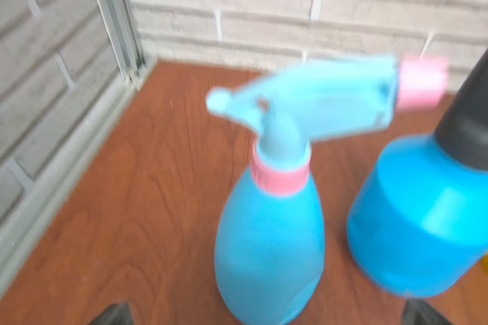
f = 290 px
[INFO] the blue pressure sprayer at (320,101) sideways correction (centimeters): right: 1.9
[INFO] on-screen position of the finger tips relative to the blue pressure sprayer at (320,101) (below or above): below
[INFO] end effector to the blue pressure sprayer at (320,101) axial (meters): 0.043
